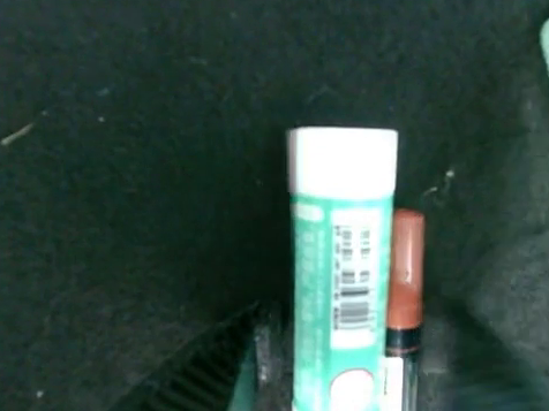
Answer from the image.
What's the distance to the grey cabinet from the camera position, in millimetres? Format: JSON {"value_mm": null}
Find the real distance, not the image one, between the copper-capped pen @ (x=406, y=265) and the surface at (x=427, y=21). [millimetres] Format: JSON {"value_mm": 60}
